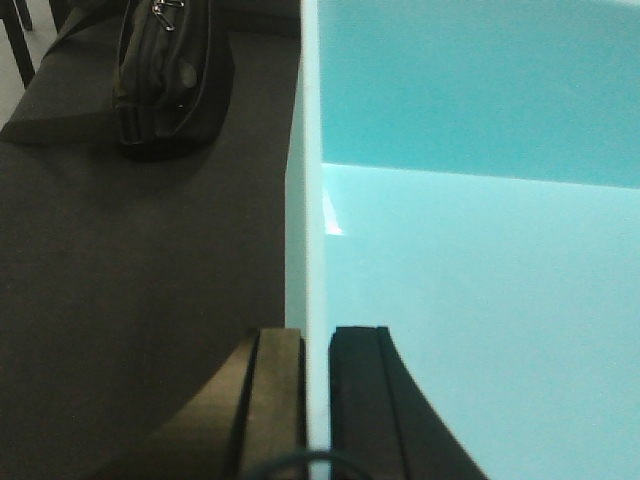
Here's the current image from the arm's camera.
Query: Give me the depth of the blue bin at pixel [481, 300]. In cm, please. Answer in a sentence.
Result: The blue bin at pixel [481, 300] sits 22.7 centimeters from the camera.
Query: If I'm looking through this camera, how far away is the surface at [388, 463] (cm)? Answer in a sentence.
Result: The camera is separated from the surface at [388, 463] by 7.0 centimeters.
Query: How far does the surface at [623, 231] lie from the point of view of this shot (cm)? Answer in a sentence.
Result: In this image, the depth of the surface at [623, 231] is roughly 24.7 centimeters.
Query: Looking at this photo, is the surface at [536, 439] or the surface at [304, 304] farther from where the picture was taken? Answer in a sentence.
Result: Of the surface at [536, 439] and the surface at [304, 304], the one sitting further away is the surface at [536, 439].
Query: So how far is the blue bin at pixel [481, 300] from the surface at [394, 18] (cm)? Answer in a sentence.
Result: The estimated distance from the surface at [394, 18] to the blue bin at pixel [481, 300] is 13.0 centimeters.
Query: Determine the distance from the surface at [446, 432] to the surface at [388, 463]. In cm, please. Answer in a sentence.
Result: A straight line from the surface at [446, 432] to the surface at [388, 463] would be 1.1 centimeters long.
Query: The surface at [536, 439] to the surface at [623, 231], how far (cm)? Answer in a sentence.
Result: The Euclidean distance from the surface at [536, 439] to the surface at [623, 231] measures 11.2 centimeters.
